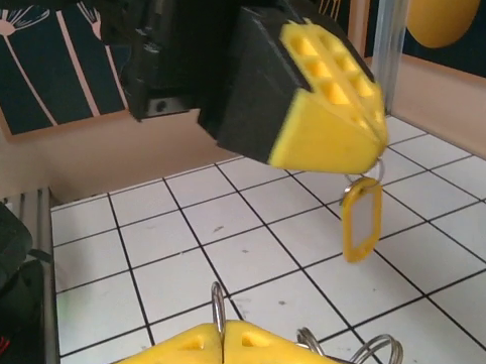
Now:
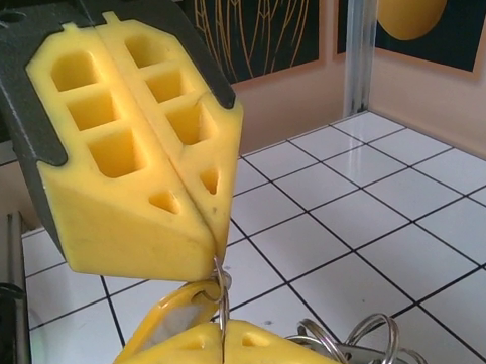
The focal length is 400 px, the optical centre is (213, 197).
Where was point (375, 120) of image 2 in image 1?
[397, 124]
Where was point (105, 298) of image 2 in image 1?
[127, 271]
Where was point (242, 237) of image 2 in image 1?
[261, 224]
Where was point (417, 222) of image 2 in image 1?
[432, 222]
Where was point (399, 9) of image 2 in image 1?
[429, 17]
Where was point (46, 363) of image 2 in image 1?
[71, 324]
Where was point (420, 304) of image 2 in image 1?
[429, 296]
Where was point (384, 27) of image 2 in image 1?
[413, 34]
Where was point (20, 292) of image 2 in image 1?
[49, 259]
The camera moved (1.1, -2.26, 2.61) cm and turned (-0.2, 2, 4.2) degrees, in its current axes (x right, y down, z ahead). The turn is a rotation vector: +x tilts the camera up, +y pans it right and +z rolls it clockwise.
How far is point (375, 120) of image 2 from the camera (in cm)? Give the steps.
In image 1: (397, 124)
Lens distortion: small
Corrected for the turn = (397, 124) rotated by (0.2, -2, -4.2) degrees = (375, 111)
Shift in y = 111 − 120 = -9 px, too small to triangulate
Estimated depth ≈ 78.8 cm
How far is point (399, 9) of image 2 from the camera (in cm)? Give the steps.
In image 1: (429, 17)
Lens distortion: small
Corrected for the turn = (429, 17) rotated by (0.2, -2, -4.2) degrees = (398, 4)
Shift in y = 4 − 9 = -5 px, too small to triangulate
Estimated depth ≈ 72.0 cm
